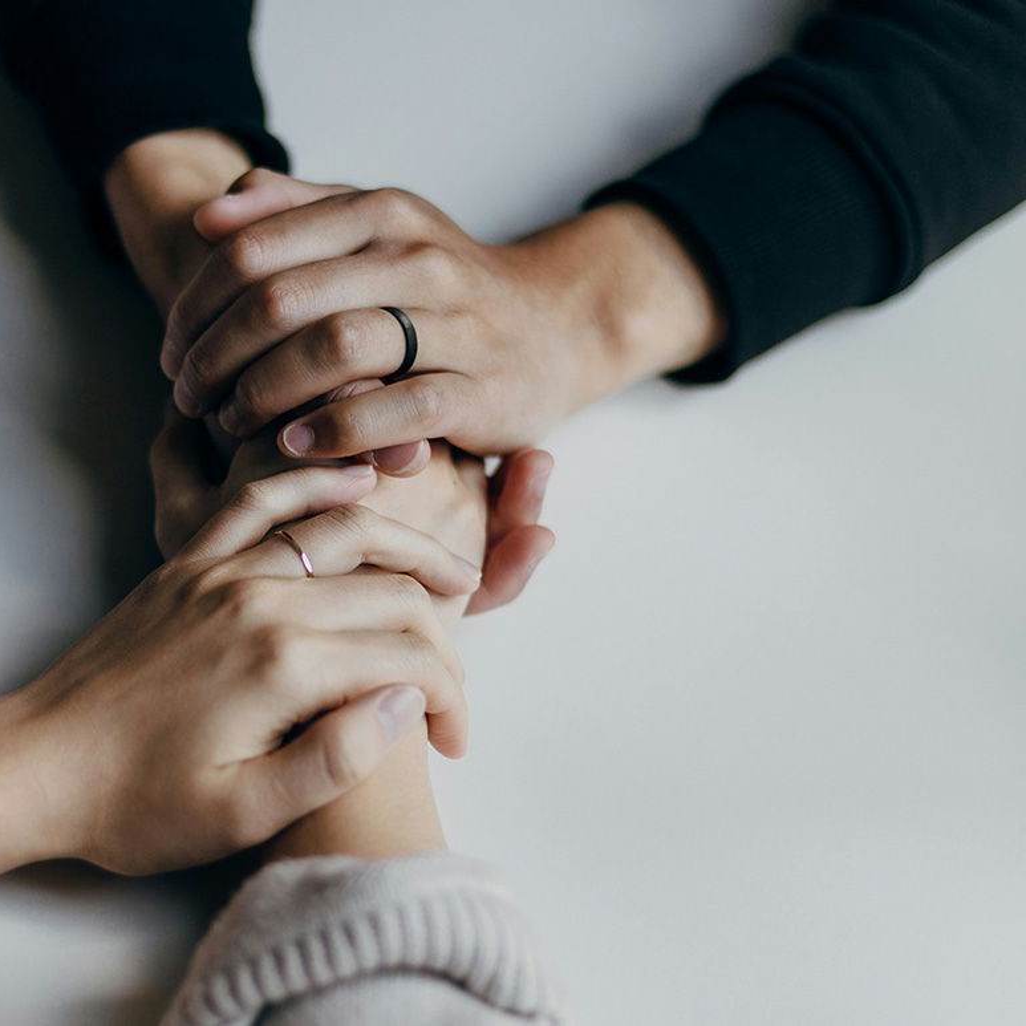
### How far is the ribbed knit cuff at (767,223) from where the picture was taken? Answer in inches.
17.2 in

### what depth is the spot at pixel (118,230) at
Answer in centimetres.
43.9 cm

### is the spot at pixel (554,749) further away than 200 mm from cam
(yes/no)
yes

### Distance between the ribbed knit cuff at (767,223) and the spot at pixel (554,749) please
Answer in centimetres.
18.6 cm

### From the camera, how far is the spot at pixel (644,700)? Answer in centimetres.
36.7 cm

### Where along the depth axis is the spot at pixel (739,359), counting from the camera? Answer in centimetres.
43.2 cm

